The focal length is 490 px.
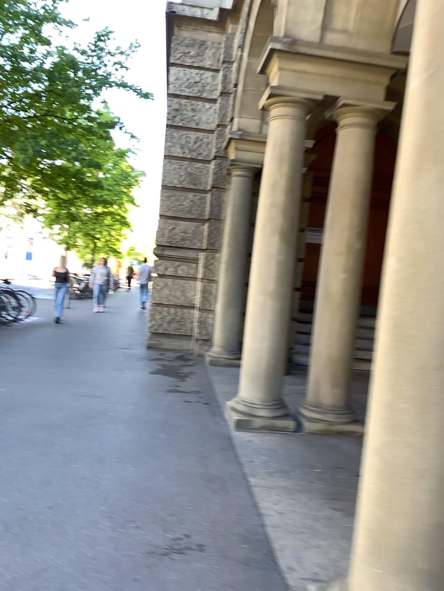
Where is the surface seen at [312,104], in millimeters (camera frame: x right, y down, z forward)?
(850, -1812, 4715)

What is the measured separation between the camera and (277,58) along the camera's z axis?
14.7 feet

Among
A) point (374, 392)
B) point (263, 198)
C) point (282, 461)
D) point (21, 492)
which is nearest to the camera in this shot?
point (374, 392)

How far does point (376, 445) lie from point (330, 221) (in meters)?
3.18

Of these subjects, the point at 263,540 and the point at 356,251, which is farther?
the point at 356,251

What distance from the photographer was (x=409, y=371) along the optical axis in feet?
5.56

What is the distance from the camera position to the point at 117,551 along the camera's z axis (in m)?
2.50

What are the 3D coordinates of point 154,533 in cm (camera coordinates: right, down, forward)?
(-37, 130, 269)

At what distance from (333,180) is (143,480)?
10.3ft

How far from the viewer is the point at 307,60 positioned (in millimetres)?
4504

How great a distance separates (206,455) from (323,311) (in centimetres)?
179

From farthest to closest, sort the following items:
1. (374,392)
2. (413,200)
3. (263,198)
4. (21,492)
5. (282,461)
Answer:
(263,198)
(282,461)
(21,492)
(374,392)
(413,200)

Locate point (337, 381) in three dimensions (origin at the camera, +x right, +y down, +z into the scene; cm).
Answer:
(109, 83, 473)

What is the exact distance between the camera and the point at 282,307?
4.64 meters

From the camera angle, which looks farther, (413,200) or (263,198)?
(263,198)

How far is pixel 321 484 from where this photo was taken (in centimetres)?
343

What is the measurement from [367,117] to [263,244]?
1.57 meters

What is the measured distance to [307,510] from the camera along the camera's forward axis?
305 centimetres

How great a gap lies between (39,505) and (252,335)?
2451 millimetres

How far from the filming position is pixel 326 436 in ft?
14.6

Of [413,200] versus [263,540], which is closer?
[413,200]

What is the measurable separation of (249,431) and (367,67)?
3.52 m

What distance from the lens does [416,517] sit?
1678 millimetres
